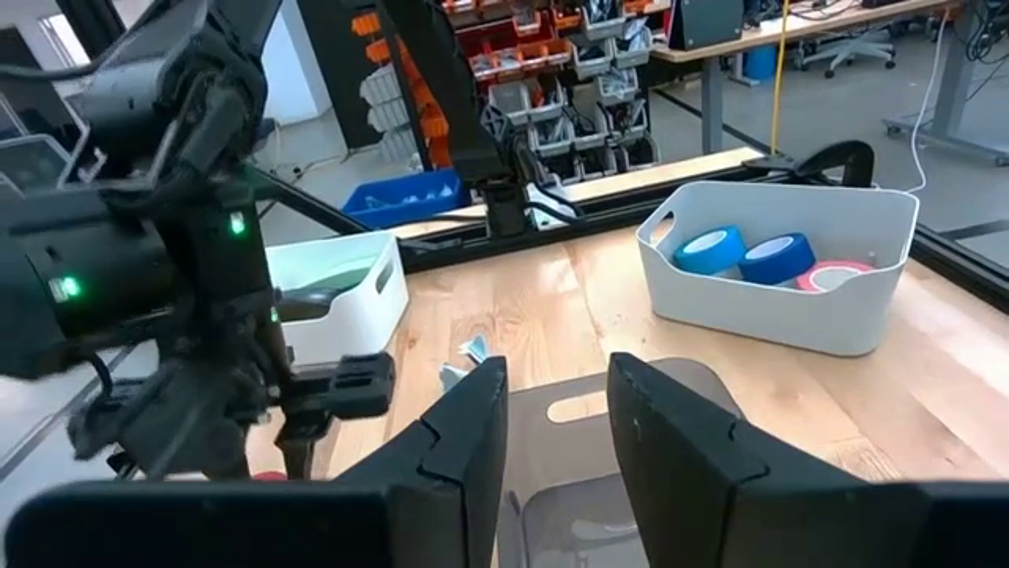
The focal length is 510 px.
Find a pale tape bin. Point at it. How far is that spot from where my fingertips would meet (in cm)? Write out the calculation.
Where the fingertips would meet: pixel (555, 373), depth ≈ 10.9 cm
Pale tape bin: pixel (856, 221), depth ≈ 43.8 cm
Forward = object depth - fingertip depth = 43.8 - 10.9 = 32.9 cm
Right of the fingertips ≈ 29.4 cm
Down from the fingertips ≈ -7.5 cm
Total distance = √(forward² + right² + down²) = √(32.9² + 29.4² + (-7.5)²) = 44.8 cm
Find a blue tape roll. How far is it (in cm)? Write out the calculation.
Location: (779, 259)
Edges: (742, 271), (811, 249)
Span in the image = √((811 - 742)² + (271 - 249)²) = 72 px
True span ≈ 6.0 cm
Depth = focal length · true span / span in the image = 510 · 6.0 / 72 = 42.5 cm
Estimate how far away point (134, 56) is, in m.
0.247
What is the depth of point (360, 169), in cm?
386.3
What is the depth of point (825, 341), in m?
0.381
